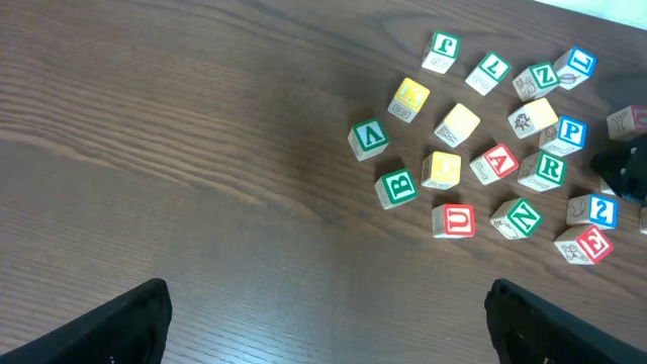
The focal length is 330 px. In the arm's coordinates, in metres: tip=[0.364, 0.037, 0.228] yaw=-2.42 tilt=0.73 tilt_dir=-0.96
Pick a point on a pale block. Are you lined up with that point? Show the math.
Pale block: pixel (533, 117)
Going straight down, the gripper lands at: (301, 281)
Error right in the image: about 0.244 m
Error up in the image: about 0.171 m
Image right, in the arm's axes = (cos(yaw), sin(yaw)) = (cos(-2.42), sin(-2.42)) = (-0.751, -0.661)
Image up, in the arm's axes = (-sin(yaw), cos(yaw)) = (0.661, -0.751)
Move = error right * image right + error up * image up = 0.244 * (-0.751, -0.661) + 0.171 * (0.661, -0.751) = (-0.070, -0.290) m
Target = tip + move = (0.364, 0.037) + (-0.070, -0.290) = (0.294, -0.253) m
Distance to move = sqrt((-0.070)^2 + (-0.290)^2) = 0.298 m
Lined up (within 0.02 m)? 0.298 >= 0.02, so no
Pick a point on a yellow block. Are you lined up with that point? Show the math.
Yellow block: pixel (411, 94)
Going straight down, the gripper lands at: (301, 281)
Error right in the image: about 0.110 m
Error up in the image: about 0.191 m
Image right, in the arm's axes = (cos(yaw), sin(yaw)) = (cos(-2.42), sin(-2.42)) = (-0.751, -0.661)
Image up, in the arm's axes = (-sin(yaw), cos(yaw)) = (0.661, -0.751)
Move = error right * image right + error up * image up = 0.110 * (-0.751, -0.661) + 0.191 * (0.661, -0.751) = (0.044, -0.216) m
Target = tip + move = (0.364, 0.037) + (0.044, -0.216) = (0.408, -0.179) m
Distance to move = sqrt(0.044^2 + (-0.216)^2) = 0.220 m
Lined up (within 0.02 m)? 0.220 >= 0.02, so no
